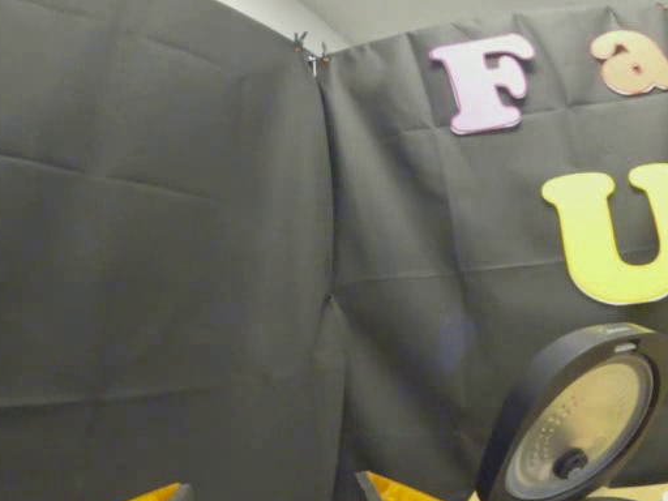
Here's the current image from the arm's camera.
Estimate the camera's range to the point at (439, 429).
89.8 cm
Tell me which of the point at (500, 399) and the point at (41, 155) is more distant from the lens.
the point at (500, 399)
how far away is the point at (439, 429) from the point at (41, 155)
104.9 cm
